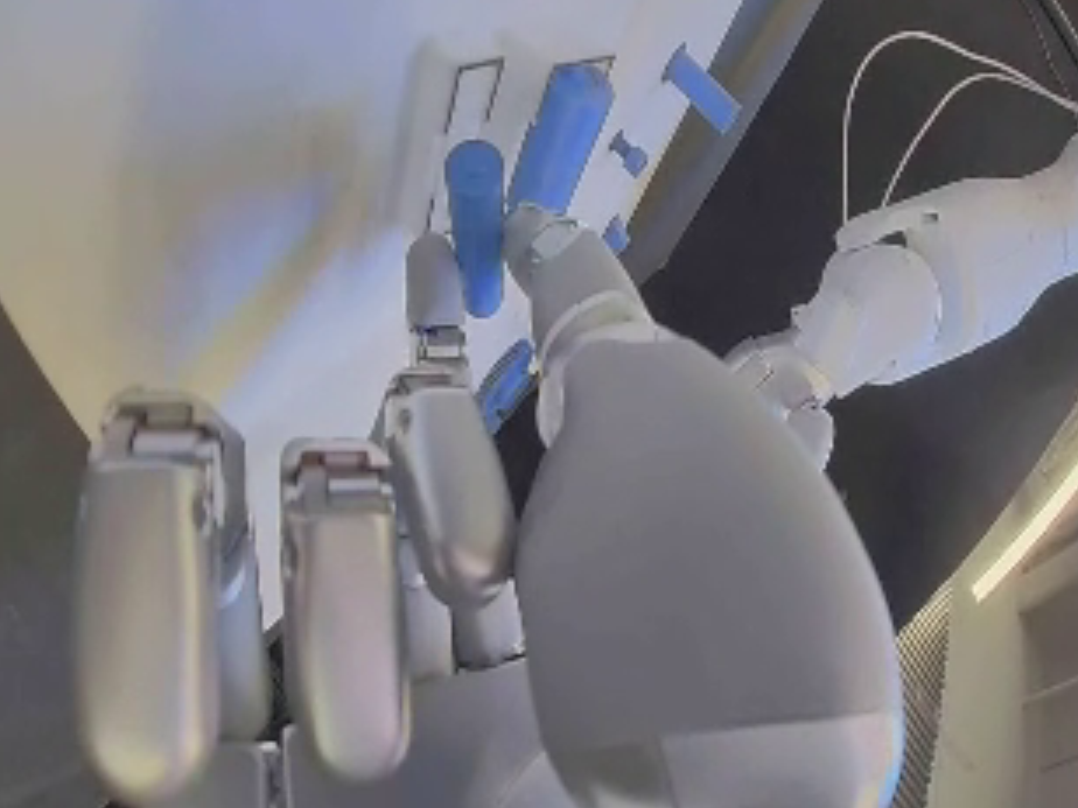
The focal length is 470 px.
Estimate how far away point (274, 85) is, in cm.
8.8
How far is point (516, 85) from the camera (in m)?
0.151
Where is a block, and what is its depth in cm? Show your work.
Location: (554, 138)
Edges: (533, 124), (592, 147)
Span in pixels = √((592 - 533)² + (147 - 124)²) = 63 px
True span ≈ 2.1 cm
Distance from the camera = focal length × true span / span in pixels = 470 × 2.1 / 63 = 15.7 cm
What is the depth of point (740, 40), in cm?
33.3
